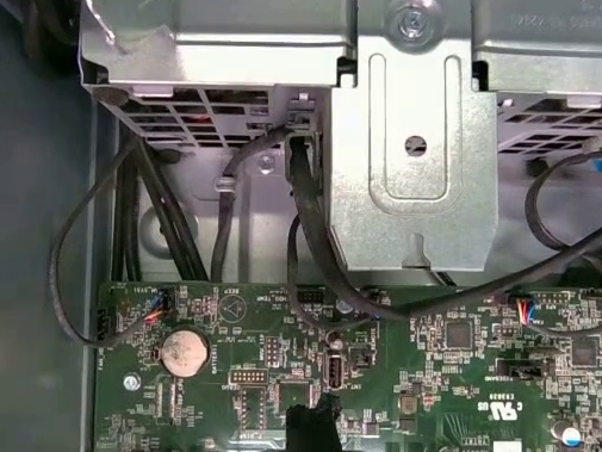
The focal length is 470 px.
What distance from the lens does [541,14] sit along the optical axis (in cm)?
14.1

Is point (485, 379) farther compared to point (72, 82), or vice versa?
point (485, 379)

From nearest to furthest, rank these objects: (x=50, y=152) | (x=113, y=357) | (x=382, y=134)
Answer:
(x=382, y=134) → (x=50, y=152) → (x=113, y=357)

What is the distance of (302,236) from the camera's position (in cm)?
22.9

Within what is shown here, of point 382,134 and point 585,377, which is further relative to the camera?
point 585,377

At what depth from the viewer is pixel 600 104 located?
0.485 ft

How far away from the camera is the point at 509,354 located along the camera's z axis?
21.8 centimetres

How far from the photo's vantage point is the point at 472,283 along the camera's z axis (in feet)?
0.755

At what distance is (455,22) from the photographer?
0.457 feet

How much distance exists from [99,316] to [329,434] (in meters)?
0.120

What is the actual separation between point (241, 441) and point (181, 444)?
0.087 ft

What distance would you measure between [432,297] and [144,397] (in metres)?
0.137

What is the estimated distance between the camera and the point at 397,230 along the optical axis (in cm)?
13.5

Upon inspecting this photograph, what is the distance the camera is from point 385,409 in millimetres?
213

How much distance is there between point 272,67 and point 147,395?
0.152 meters

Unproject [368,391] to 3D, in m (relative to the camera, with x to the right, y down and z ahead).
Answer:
(0.030, 0.075, 0.213)

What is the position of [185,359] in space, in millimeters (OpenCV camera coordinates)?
(-50, 58, 203)

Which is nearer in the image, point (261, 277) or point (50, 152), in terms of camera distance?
point (50, 152)

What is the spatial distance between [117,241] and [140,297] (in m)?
0.032

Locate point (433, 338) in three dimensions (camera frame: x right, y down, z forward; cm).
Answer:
(6.0, 5.1, 21.6)

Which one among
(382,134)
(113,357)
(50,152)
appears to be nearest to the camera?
(382,134)

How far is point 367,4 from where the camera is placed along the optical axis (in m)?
0.138
